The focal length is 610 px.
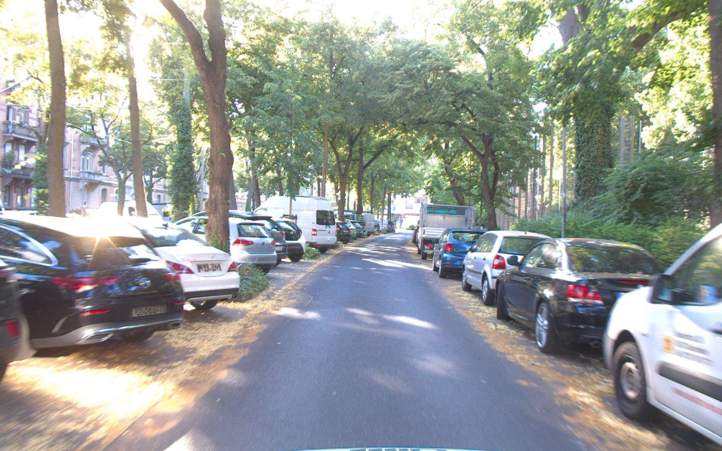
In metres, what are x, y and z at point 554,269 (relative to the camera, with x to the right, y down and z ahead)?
(2.53, 0.55, 7.99)

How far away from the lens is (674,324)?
4527 millimetres

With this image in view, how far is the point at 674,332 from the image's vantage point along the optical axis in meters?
4.51

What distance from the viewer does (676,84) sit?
1306 cm

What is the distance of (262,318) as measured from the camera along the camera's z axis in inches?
393

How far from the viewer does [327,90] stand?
109 ft

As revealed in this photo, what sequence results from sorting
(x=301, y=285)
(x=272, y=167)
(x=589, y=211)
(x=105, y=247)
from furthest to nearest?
(x=272, y=167) > (x=589, y=211) > (x=301, y=285) > (x=105, y=247)

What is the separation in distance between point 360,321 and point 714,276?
6.10m

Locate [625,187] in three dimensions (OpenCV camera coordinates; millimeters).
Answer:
(6886, -936, 15850)

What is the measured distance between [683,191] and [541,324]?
9328 mm

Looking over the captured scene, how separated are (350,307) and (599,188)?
43.7 ft

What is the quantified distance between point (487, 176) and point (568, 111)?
22.6m

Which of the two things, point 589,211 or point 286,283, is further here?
point 589,211

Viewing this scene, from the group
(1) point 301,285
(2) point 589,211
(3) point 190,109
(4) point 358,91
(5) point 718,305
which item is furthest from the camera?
(4) point 358,91

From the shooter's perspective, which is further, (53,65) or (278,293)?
(53,65)

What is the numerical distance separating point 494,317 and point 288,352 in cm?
455

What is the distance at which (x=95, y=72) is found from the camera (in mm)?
16710

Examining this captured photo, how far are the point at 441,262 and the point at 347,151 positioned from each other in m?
33.9

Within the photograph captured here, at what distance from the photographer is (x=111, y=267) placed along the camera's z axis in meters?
6.35

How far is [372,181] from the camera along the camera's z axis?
6727cm

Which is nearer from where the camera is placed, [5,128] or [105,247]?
[105,247]

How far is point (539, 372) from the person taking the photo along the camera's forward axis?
21.5 ft

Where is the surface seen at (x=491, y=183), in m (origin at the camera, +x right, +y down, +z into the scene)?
(8.81, -2.72, 41.17)
